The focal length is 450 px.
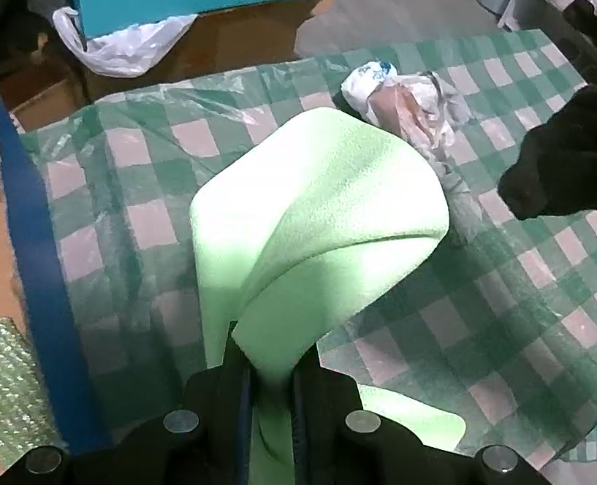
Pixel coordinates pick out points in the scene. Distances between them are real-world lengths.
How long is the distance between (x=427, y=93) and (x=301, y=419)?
11.55 inches

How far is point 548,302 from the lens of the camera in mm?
343

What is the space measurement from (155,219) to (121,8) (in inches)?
12.05

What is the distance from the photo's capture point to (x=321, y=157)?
13.3 centimetres

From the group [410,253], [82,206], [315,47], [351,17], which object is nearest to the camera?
[410,253]

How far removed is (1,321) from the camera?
246 millimetres

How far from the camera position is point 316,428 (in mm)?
78

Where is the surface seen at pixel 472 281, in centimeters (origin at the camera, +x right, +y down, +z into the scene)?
(14.1, 3.3, 34.3)

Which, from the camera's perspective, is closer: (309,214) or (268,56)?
(309,214)

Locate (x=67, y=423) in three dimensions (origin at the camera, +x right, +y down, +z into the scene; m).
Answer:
(-0.094, 0.076, 0.157)

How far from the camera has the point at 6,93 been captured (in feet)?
2.015

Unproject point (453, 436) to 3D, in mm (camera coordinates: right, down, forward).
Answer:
(52, 64, 132)

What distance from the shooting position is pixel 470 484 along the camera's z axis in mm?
68

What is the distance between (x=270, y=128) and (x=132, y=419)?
9.76 inches

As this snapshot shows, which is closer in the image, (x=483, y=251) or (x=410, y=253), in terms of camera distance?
(x=410, y=253)

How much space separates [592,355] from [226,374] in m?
0.351

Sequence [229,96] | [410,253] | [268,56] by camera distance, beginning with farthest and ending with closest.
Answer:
[268,56], [229,96], [410,253]

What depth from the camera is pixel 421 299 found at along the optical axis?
327 mm

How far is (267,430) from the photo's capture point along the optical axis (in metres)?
0.107

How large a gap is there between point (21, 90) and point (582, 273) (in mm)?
829

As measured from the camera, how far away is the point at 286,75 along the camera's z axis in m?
0.378

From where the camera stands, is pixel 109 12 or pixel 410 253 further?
pixel 109 12
